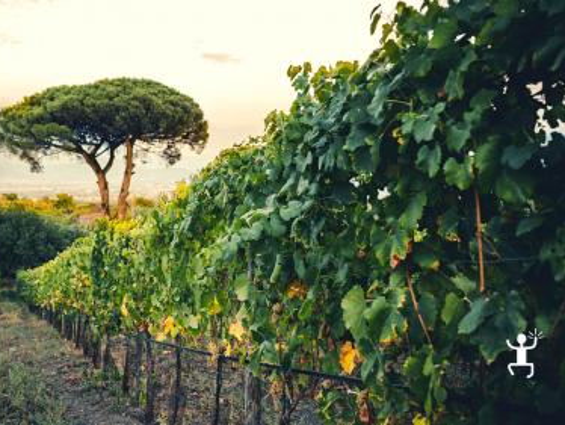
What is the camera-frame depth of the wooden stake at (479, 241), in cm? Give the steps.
Edges: (476, 188), (482, 293)
True size parallel to the image plane ≈ 33.2 cm
Apparent size = √((482 − 476)² + (293 − 188)²) = 105 px
Focal length ≈ 560 px
Depth = focal length × true size / apparent size = 560 × 33.2 / 105 = 177.1 cm
